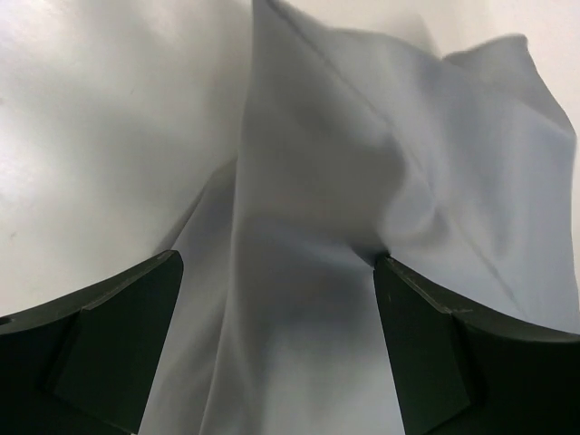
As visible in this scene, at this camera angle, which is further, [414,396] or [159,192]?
[159,192]

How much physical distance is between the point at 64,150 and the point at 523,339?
9.25 inches

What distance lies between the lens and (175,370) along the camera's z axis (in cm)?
27.1

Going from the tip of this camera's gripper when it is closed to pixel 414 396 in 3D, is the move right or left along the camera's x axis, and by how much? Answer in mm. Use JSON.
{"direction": "right", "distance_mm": 42}

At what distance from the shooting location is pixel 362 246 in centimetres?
16.4

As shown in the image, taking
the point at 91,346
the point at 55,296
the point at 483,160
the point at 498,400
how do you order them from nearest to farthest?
1. the point at 498,400
2. the point at 91,346
3. the point at 483,160
4. the point at 55,296

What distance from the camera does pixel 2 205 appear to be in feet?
0.680

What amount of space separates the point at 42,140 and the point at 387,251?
19.9cm

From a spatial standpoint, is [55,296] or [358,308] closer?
[358,308]

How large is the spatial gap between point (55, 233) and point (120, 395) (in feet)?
0.559

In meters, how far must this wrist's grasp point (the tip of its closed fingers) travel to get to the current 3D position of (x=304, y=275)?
0.021

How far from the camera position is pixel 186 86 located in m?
0.218

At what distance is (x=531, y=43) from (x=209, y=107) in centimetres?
29.7

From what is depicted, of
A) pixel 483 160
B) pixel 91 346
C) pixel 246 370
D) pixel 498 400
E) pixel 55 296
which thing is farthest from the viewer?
pixel 55 296

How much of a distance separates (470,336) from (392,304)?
53mm

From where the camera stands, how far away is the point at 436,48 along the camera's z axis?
0.279 meters

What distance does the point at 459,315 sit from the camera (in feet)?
0.268

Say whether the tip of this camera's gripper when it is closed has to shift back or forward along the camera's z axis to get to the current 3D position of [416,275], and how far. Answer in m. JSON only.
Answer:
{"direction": "back", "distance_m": 0.033}

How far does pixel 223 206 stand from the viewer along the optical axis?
0.868 ft

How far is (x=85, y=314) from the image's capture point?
0.083 metres

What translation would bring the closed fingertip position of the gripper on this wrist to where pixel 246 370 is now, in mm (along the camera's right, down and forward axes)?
(-14, 52, 13)

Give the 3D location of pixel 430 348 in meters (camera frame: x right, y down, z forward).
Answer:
(0.036, 0.032, 0.090)

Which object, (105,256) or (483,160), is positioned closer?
(483,160)

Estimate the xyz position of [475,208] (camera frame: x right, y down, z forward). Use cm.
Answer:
(10.4, -0.7, 19.8)

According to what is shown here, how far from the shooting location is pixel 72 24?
18.2cm

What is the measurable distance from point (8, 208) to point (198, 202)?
0.113 m

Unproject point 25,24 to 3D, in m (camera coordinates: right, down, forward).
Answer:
(-0.131, -0.097, 0.175)
